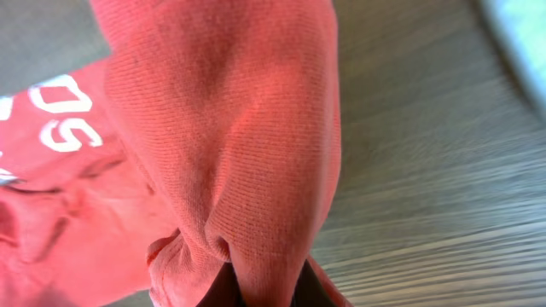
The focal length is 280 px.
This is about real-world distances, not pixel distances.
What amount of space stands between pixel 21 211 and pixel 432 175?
33.6cm

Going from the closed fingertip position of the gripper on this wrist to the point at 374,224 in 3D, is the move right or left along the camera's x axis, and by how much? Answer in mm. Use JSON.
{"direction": "right", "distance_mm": 70}

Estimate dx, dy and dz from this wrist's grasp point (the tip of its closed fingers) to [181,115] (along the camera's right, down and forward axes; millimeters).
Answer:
(-34, -49, 12)

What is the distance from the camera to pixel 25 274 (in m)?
0.267

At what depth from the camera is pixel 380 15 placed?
15.3 cm

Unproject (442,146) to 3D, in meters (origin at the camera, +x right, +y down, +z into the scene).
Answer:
(0.102, -0.004, 0.163)

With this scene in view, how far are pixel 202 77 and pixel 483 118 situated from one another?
15.4 cm

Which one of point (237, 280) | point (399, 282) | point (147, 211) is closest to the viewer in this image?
point (237, 280)

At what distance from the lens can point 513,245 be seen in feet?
0.551

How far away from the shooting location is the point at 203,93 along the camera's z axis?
103 mm

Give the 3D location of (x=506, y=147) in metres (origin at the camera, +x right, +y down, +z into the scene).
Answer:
(0.134, -0.003, 0.155)

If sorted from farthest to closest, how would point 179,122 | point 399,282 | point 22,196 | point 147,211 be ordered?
point 22,196 > point 147,211 > point 399,282 > point 179,122

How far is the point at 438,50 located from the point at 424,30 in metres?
0.014

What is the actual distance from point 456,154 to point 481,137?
0.61 inches

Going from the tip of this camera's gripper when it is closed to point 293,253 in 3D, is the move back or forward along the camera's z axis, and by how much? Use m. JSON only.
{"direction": "back", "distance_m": 0.025}

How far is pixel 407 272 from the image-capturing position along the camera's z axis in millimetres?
188

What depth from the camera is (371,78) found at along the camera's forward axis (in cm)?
16.2

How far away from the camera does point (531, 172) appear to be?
0.511 feet

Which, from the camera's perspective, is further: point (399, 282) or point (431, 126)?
point (399, 282)

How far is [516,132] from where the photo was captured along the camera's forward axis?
152mm

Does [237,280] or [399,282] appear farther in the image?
[399,282]

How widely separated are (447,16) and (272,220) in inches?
5.90

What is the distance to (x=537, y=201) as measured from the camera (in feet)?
0.521

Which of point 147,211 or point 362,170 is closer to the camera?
point 362,170

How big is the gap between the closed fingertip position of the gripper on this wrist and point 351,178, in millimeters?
103

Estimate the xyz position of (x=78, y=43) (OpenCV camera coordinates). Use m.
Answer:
(-0.141, -0.081, 0.201)
